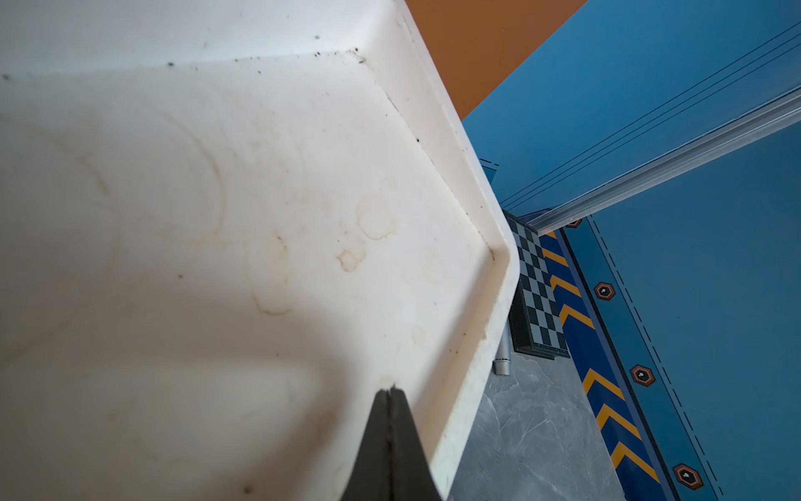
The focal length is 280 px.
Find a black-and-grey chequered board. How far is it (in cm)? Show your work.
Pixel: (535, 279)
Edge pixels: (520, 222), (552, 353)
Size in the image = √((552 − 520)² + (353 − 222)²) = 135 px
True size ≈ 31.4 cm
Distance = focal length × true size / size in the image = 280 × 31.4 / 135 = 65.1 cm
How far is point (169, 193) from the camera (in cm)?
9.1
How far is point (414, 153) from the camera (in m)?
0.181
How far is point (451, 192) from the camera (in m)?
0.196
